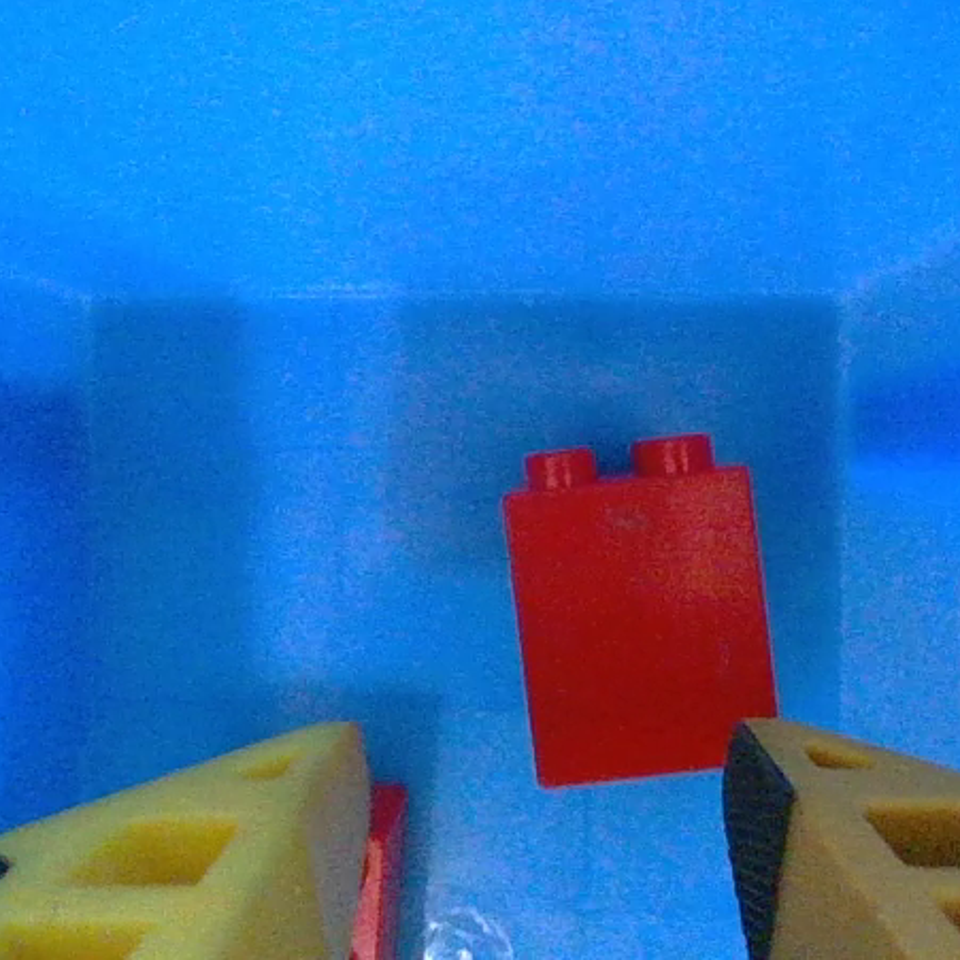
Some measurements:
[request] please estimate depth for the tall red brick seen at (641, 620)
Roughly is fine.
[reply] 0.11 metres
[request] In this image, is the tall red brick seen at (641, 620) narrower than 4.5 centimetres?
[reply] Yes
